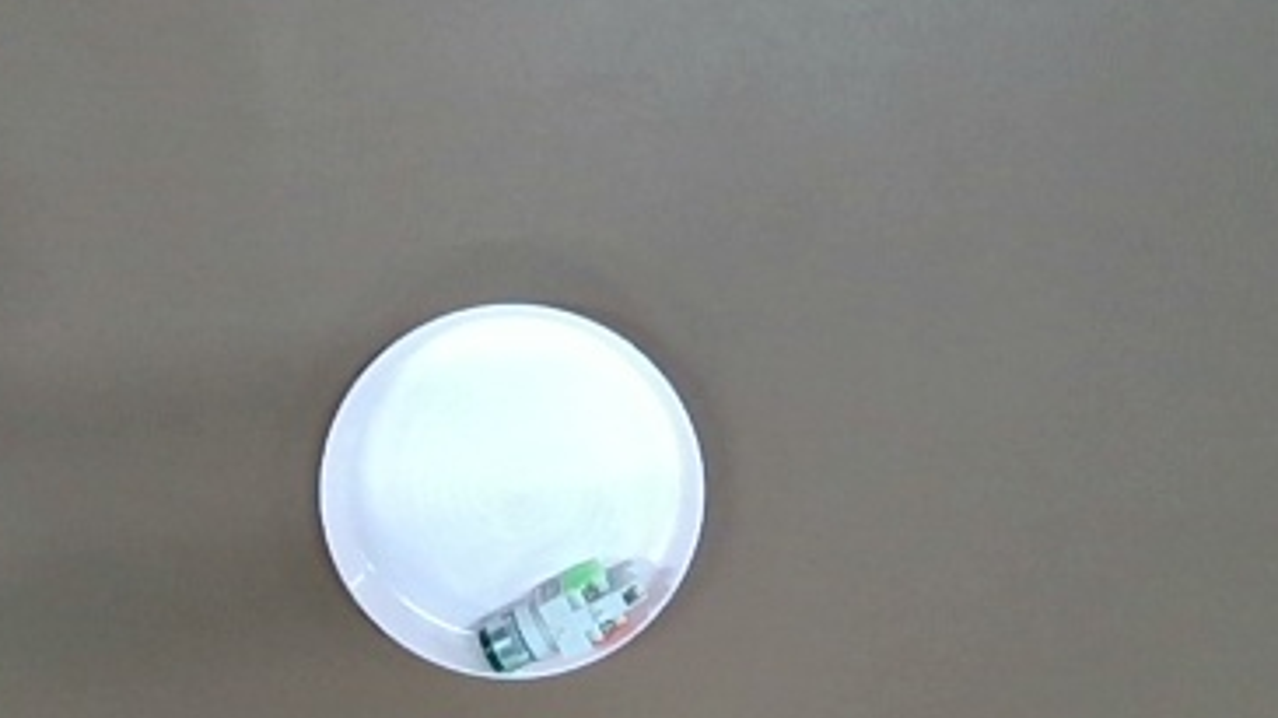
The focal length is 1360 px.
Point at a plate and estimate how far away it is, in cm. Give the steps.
Location: (512, 450)
Endpoints: (320, 492), (702, 492)
Span in pixels = 702 − 320 = 382 px
Physical span ≈ 18.4 cm
Depth = focal length × physical span / span in pixels = 1360 × 18.4 / 382 = 65.5 cm
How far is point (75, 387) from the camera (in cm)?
66.2
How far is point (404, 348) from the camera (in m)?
0.65
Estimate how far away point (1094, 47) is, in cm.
63.8
